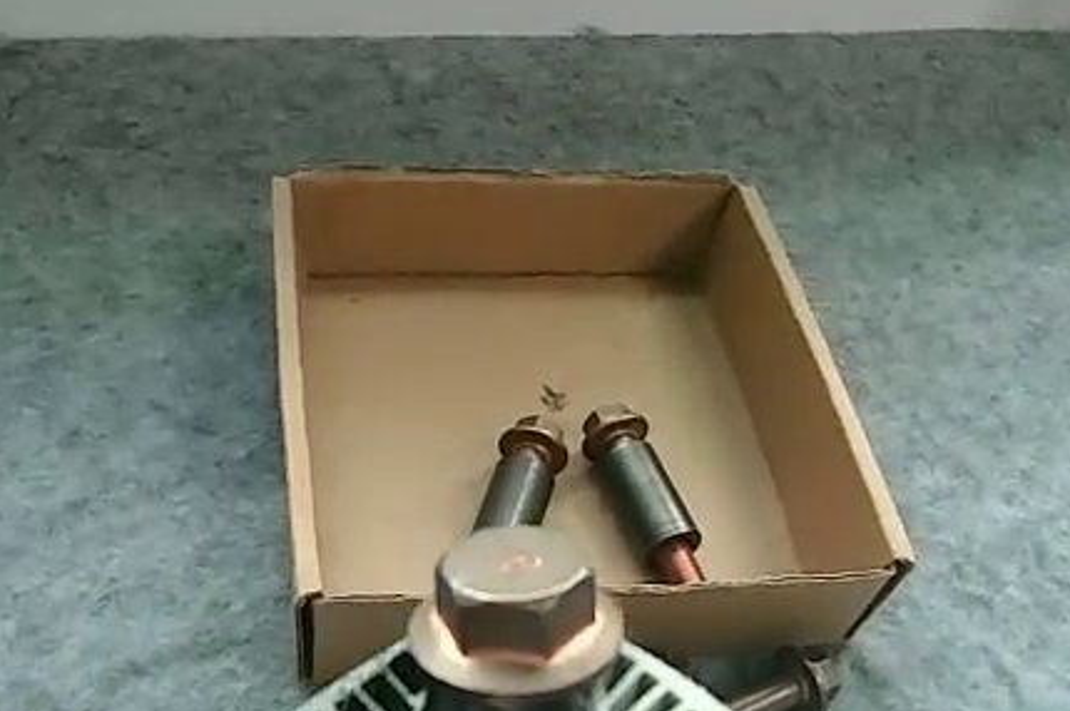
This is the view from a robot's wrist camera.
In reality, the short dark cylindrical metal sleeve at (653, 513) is 17mm wide.
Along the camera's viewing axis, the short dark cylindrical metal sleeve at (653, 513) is 310mm out.
